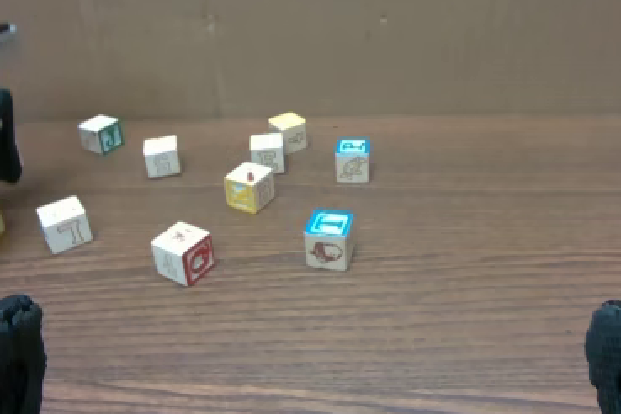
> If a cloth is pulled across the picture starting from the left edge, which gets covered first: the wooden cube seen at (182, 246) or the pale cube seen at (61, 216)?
the pale cube
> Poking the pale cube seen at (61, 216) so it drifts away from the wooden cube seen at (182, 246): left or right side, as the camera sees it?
right
